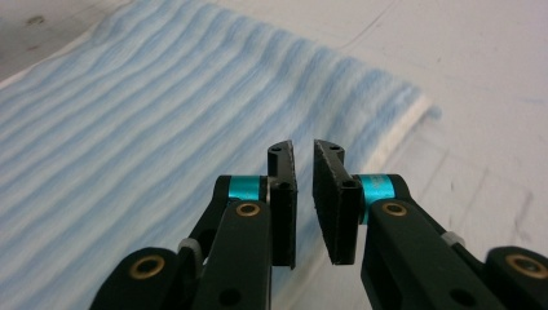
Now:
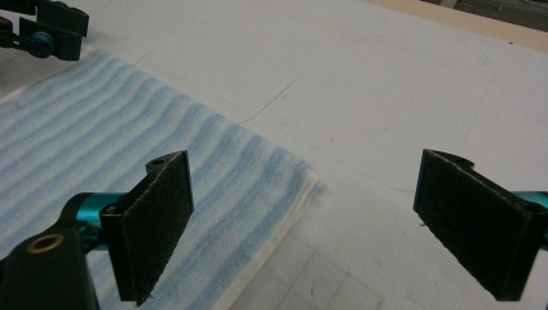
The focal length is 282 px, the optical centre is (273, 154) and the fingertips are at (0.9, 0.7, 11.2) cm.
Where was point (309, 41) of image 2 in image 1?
out of view
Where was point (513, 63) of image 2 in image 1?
out of view
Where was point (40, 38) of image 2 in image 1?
out of view
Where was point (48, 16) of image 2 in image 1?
out of view
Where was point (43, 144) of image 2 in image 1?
[130, 77]
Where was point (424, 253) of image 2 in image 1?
out of view
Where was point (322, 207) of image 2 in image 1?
[443, 116]
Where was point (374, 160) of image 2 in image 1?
[489, 76]
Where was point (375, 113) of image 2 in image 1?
[479, 35]
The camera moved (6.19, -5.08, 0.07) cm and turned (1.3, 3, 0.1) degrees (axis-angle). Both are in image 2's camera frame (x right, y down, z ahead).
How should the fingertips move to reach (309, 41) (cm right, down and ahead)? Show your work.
In image 1: out of view, so can't triangulate
Depth ≈ 27.0 cm
Right of the camera = (x − centre x) × depth ÷ focal length = (309 − 273) × 27.0 ÷ 282 = 3.4 cm
Down from the camera = (y − centre y) × depth ÷ focal length = (41 − 154) × 27.0 ÷ 282 = -10.8 cm
Offset = (right, down, depth) − fingertips = (3.4, -10.8, 27.0) − (0.9, 0.7, 11.2) = (2.5, -11.5, 15.8) cm
Would the fingertips close on that exact spot? no
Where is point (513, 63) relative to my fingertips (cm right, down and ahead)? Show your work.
In image 1: out of view, so can't triangulate
Depth ≈ 23.4 cm
Right of the camera ≈ 20.1 cm
Down from the camera ≈ -7.6 cm
Offset = (right, down, depth) − fingertips = (20.1, -7.6, 23.4) − (0.9, 0.7, 11.2) = (19.2, -8.3, 12.2) cm
Would the fingertips close on that exact spot? no
